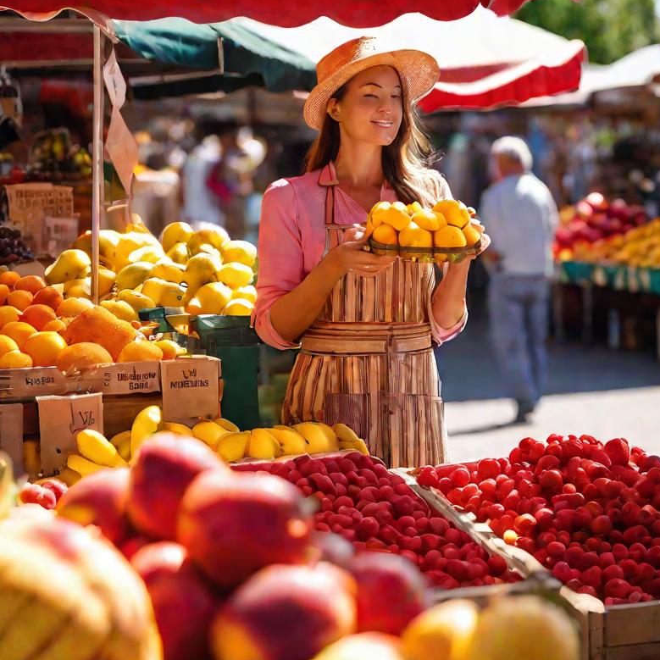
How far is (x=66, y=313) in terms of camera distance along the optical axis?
409 centimetres

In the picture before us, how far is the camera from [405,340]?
377cm

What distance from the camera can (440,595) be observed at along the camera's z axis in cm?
188

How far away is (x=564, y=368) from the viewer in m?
11.3

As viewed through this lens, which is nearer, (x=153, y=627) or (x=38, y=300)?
(x=153, y=627)

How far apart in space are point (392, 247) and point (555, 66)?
4256 millimetres

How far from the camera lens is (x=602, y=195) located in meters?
15.7

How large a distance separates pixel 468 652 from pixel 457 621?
0.07 meters

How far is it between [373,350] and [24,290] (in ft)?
4.89

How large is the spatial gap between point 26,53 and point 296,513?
5797 millimetres

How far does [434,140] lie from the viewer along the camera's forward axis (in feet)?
63.2

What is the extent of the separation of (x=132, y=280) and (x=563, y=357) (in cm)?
798

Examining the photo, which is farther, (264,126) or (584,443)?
(264,126)

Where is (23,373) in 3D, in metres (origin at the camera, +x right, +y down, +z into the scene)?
(-0.97, 0.14, 3.38)

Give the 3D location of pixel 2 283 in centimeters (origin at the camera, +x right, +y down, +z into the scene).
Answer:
(-139, -20, 453)

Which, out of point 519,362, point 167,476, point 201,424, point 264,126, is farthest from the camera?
point 264,126

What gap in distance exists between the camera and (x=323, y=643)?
1324mm

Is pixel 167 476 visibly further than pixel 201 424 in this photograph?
No

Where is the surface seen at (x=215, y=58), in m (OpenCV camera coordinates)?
(-0.64, -1.52, 5.92)

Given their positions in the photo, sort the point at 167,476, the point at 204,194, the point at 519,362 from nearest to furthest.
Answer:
the point at 167,476
the point at 519,362
the point at 204,194

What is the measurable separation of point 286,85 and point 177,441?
4.83 m

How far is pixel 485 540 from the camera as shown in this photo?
285 centimetres

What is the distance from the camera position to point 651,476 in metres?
3.08
